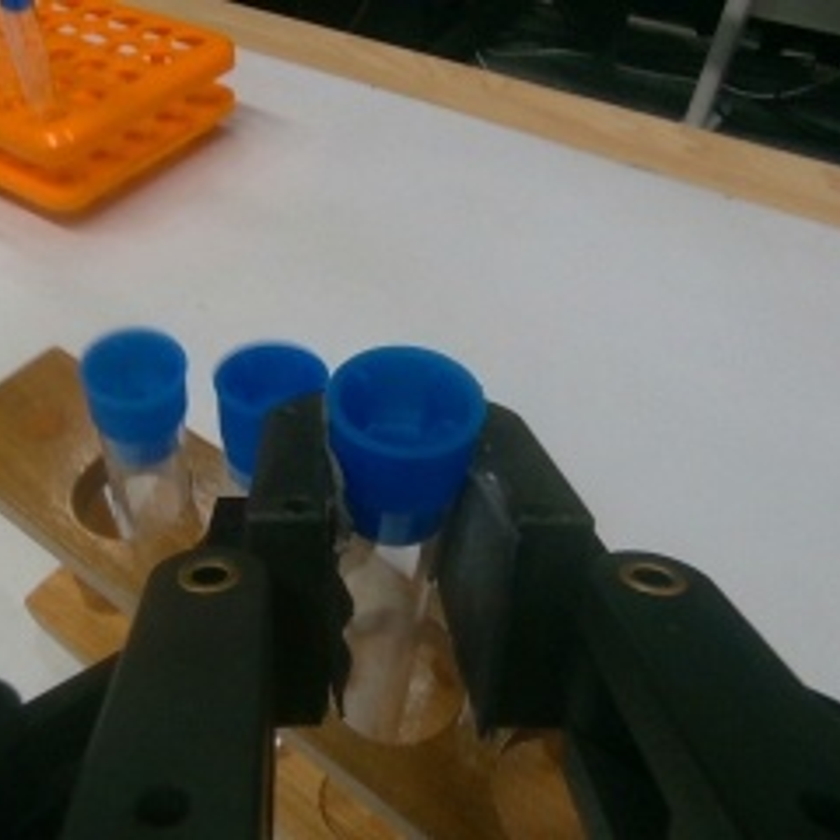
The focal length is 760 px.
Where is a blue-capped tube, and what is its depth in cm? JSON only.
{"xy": [407, 404], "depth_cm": 9.0}
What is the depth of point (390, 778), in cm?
9.1
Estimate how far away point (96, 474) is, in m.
0.151
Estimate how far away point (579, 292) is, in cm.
31.3
